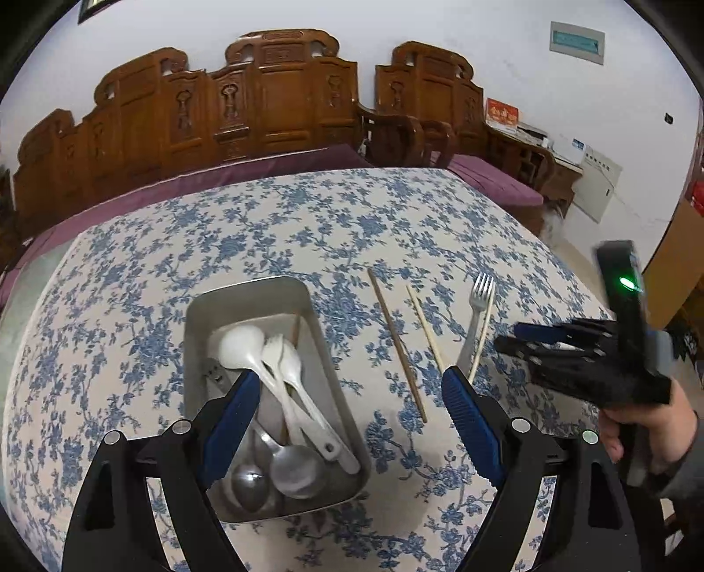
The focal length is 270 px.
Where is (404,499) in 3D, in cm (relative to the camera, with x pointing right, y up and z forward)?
(4.3, -16.2, 17.2)

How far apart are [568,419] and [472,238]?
340mm

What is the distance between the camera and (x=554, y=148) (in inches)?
48.49

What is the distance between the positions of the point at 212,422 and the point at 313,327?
0.20 metres

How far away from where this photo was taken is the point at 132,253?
368 mm

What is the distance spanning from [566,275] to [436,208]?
0.30 meters

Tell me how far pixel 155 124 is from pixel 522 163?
181.3cm

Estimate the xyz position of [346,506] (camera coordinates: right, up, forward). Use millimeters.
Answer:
(-4, -163, 167)

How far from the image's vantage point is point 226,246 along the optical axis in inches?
15.14

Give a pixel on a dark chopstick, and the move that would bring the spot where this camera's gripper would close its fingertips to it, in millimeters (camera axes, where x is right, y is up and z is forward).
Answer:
[396,343], offset (47, -12, 148)

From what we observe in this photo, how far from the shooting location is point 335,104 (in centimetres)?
102.7

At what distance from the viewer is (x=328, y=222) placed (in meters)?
0.44

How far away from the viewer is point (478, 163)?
118.0 cm

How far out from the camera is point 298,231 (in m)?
0.42

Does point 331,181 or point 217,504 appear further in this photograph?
point 331,181

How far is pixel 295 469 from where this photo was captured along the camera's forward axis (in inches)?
6.72

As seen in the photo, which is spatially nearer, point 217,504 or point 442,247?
point 217,504

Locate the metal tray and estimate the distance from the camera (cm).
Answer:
(308, 308), 26.5 cm

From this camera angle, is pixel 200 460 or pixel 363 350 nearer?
pixel 200 460
